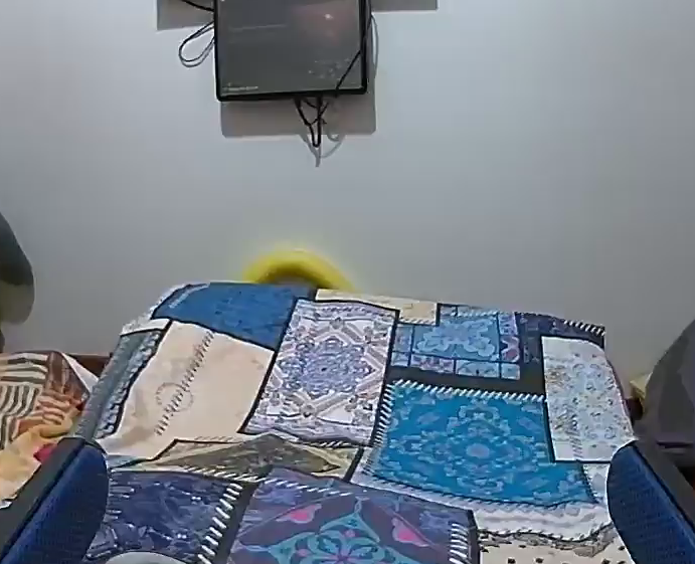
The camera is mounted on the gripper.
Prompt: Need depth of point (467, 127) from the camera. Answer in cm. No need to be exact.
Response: 157cm

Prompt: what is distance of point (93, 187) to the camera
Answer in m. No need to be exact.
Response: 1.72m

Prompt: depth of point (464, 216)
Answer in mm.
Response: 1633mm

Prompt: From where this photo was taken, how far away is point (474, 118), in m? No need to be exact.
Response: 1.56m

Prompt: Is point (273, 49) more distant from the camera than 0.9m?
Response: yes

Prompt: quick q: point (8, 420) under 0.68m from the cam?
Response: no

